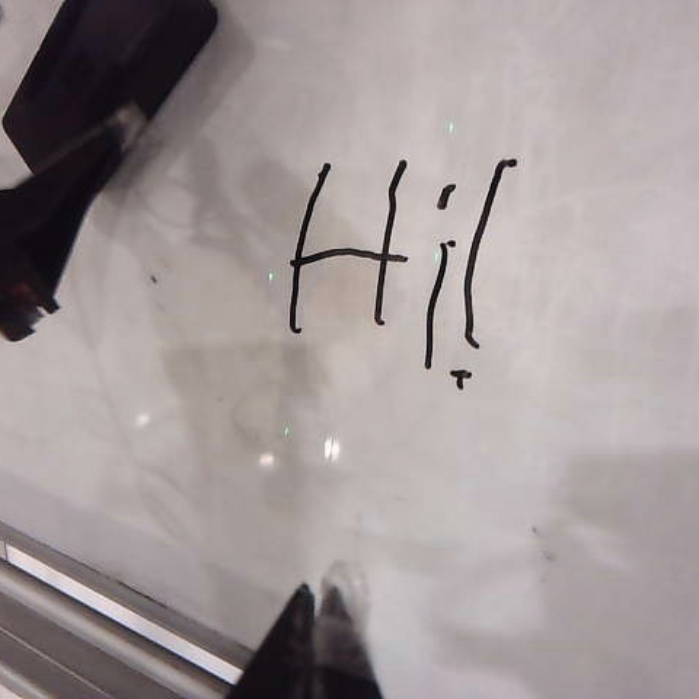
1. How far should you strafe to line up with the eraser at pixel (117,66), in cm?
For the eraser at pixel (117,66): 10.8 cm to the left.
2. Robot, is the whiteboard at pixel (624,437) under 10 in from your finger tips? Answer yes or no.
Yes.
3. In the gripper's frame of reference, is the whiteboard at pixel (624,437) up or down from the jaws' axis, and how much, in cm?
For the arm to point straight at the whiteboard at pixel (624,437), its up/down shift in the gripper's frame is 8.2 cm down.
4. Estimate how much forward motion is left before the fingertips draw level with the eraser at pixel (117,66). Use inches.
Roughly 9.8 in.
